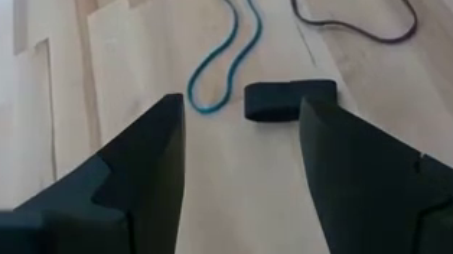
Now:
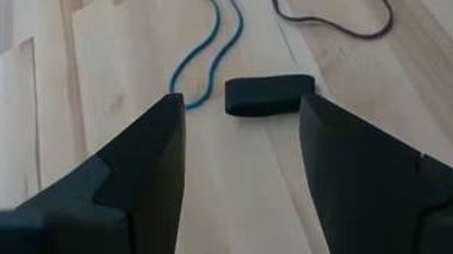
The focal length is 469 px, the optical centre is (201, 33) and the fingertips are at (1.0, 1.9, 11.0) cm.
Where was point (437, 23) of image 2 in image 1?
out of view
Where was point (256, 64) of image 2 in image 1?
[275, 68]
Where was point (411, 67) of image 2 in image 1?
[436, 72]
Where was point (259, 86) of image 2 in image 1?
[279, 91]
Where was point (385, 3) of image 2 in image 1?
[409, 7]
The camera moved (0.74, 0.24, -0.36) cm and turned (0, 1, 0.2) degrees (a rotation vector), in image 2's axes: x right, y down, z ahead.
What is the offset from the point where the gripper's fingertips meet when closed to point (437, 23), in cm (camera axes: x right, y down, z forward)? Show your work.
In image 1: out of view, so can't triangulate
Depth by eye ≈ 27.7 cm
Right of the camera ≈ 14.1 cm
Down from the camera ≈ -0.6 cm
From the fingertips = (right, down, depth) - fingertips = (14.1, -0.6, 27.7) - (1.0, 1.9, 11.0) = (13.1, -2.5, 16.7) cm
Would closing now pinch that exact spot? no
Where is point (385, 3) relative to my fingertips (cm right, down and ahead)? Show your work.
In image 1: (409, 7)
Lens distortion: small
Without the rotation = (409, 7) rotated by (0, -1, -0.2) degrees = (399, 6)
Shift in x = 399 - 385 = 14 px
Pixels from centre = 399 - 201 = 198 px
Depth = (focal length × move right - pixels from centre × move ahead) / shift = (469 × 0.74 - 198 × (-0.36)) / 14 = (347.06 - (-71.28)) / 14 = 418.34 / 14 = 29.9 cm
Right of the camera = (x - centre x) × depth / focal length = (385 - 201) × 29.9 / 469 = 11.7 cm
Down from the camera = (y - centre y) × depth / focal length = (3 - 33) × 29.9 / 469 = -1.9 cm
From the fingertips = (right, down, depth) - fingertips = (11.7, -1.9, 29.9) - (1.0, 1.9, 11.0) = (10.7, -3.8, 18.9) cm
Would closing now pinch that exact spot? no
